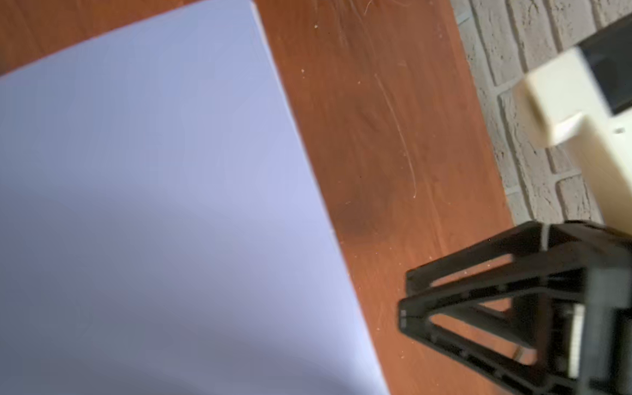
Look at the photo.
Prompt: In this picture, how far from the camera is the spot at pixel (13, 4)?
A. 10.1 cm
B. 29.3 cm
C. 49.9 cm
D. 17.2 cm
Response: D. 17.2 cm

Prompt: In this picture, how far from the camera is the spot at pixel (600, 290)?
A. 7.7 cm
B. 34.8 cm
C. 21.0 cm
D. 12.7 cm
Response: D. 12.7 cm

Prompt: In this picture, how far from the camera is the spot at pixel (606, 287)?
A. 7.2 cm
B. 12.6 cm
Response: B. 12.6 cm

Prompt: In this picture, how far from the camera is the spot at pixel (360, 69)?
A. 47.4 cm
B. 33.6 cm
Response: B. 33.6 cm

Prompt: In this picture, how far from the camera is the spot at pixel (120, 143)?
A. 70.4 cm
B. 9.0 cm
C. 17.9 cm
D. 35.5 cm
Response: B. 9.0 cm

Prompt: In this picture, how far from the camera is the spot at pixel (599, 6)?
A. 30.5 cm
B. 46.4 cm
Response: B. 46.4 cm

